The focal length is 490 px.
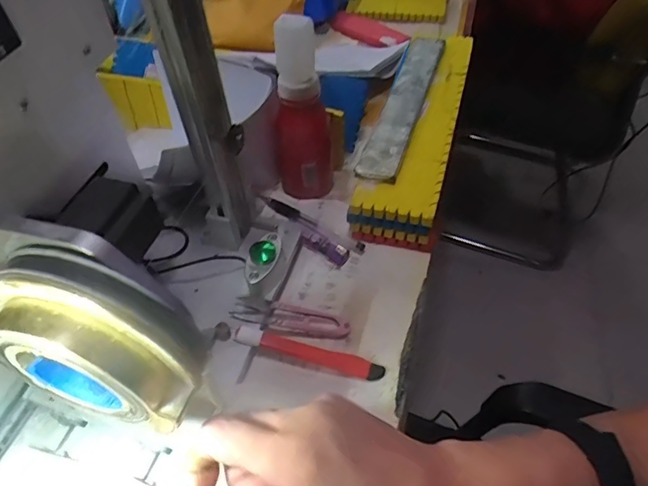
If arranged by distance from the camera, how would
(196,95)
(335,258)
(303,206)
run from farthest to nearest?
(303,206)
(335,258)
(196,95)

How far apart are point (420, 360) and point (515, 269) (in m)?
0.502

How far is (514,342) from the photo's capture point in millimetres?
1575

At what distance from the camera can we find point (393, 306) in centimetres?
44.7

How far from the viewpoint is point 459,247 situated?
136.9 centimetres

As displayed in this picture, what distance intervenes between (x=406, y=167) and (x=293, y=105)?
12.7 centimetres

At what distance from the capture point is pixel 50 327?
22.2 cm

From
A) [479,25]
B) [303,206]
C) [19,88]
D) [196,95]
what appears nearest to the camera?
[19,88]

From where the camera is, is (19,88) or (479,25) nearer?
(19,88)

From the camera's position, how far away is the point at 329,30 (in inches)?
31.68

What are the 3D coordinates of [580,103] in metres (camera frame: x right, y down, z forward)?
(0.536, -0.292, 1.034)

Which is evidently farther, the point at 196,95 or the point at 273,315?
the point at 273,315

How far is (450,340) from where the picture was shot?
163.3cm

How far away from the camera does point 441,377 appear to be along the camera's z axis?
66.76 inches

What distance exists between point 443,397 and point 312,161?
142.1 centimetres

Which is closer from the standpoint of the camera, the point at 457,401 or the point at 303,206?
the point at 303,206

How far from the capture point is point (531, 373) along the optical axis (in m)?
1.619

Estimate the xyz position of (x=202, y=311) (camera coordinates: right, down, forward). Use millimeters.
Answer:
(-106, 60, 430)

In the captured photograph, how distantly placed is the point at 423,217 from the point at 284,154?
0.530 feet

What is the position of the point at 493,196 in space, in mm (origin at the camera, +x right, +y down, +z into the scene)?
(445, -123, 1300)

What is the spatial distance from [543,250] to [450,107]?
0.919 m

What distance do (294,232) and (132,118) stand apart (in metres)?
0.294

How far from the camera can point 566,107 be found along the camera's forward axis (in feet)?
3.424
